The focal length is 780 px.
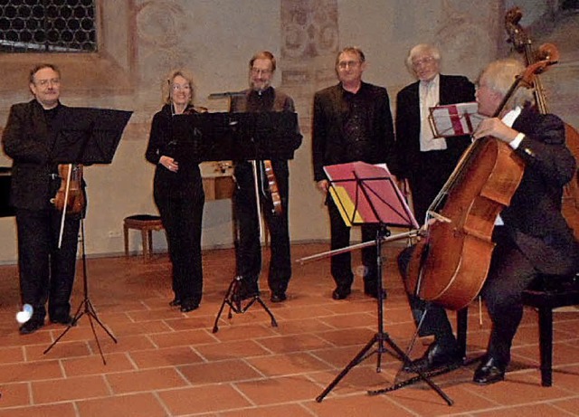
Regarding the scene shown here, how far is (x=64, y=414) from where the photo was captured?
3430mm

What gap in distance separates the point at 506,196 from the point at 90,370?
2.28 meters

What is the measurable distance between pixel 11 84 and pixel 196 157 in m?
4.45

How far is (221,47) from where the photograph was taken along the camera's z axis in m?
8.71

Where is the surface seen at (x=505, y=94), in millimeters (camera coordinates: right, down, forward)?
(995, -525, 3615)

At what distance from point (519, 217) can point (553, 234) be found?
0.56 feet

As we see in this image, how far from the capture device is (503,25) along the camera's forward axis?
314 inches

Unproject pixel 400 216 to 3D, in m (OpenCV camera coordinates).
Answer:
(0.50, 0.04, 3.54)

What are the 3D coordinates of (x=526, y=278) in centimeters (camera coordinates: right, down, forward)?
(110, 32, 363)

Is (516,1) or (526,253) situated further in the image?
(516,1)

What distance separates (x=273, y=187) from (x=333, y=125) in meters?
0.79

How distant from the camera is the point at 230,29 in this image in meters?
8.72

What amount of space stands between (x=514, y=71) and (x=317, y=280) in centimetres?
338

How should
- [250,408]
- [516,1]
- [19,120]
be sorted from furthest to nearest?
[516,1]
[19,120]
[250,408]

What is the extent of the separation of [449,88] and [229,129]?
1.64m

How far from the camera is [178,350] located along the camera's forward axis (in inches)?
176

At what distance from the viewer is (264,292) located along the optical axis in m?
6.16

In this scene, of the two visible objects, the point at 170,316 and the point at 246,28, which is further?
the point at 246,28

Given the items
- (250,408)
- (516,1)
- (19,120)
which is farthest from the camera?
(516,1)

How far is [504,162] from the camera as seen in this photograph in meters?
3.45

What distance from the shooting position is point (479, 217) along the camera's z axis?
3.45m

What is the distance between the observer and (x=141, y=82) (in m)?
8.54

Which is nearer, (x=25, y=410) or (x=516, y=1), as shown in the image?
(x=25, y=410)
